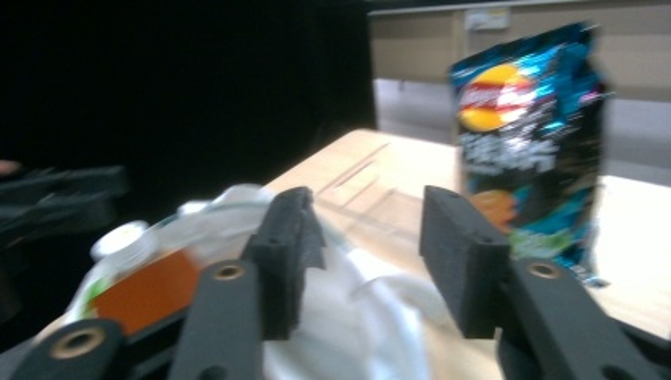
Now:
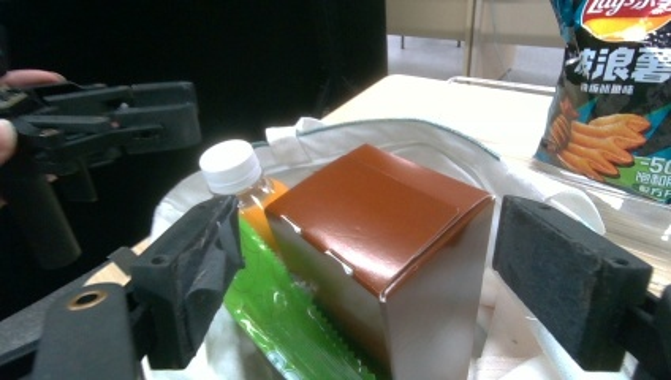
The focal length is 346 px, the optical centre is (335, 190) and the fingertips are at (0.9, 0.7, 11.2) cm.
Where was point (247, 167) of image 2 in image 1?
[135, 248]
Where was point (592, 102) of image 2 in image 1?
[474, 178]
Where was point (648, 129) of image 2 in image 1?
[517, 205]
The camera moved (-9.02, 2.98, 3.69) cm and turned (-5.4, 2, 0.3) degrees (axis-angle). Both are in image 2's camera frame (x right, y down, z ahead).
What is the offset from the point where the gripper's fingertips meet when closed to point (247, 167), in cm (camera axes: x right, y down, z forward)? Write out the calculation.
Match in image 1: (135, 248)
Lens distortion: small
Corrected for the turn = (135, 248) rotated by (5.4, -2, -0.3) degrees = (121, 217)
Disparity in x = 121 − 247 = -126 px
Pixels from centre = 121 − 335 = -214 px
Depth = (focal length × move right − pixels from centre × move ahead) ÷ disparity = (346 × (-9.02) − (-214) × 3.69) ÷ (-126) = (-3120.92 − (-789.66)) ÷ (-126) = -2331.26 ÷ (-126) = 18.5 cm
Right of the camera = (x − centre x) × depth ÷ focal length = (247 − 335) × 18.5 ÷ 346 = -4.7 cm
Down from the camera = (y − centre y) × depth ÷ focal length = (167 − 190) × 18.5 ÷ 346 = -1.2 cm
Offset = (right, down, depth) − fingertips = (-4.7, -1.2, 18.5) − (0.9, 0.7, 11.2) = (-5.6, -1.9, 7.3) cm
Between the fingers? no
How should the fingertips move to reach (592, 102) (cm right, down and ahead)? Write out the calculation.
Match in image 1: (474, 178)
Lens distortion: small
Corrected for the turn = (474, 178) rotated by (5.4, -2, -0.3) degrees = (461, 145)
Disparity in x = 461 − 592 = -131 px
Pixels from centre = 461 − 335 = 126 px
Depth = (focal length × move right − pixels from centre × move ahead) ÷ disparity = (346 × (-9.02) − 126 × 3.69) ÷ (-131) = (-3120.92 − 464.94) ÷ (-131) = -3585.86 ÷ (-131) = 27.4 cm
Right of the camera ≈ 20.7 cm
Down from the camera ≈ -7.1 cm
Offset = (right, down, depth) − fingertips = (20.7, -7.1, 27.4) − (0.9, 0.7, 11.2) = (19.8, -7.8, 16.2) cm
Between the fingers? no
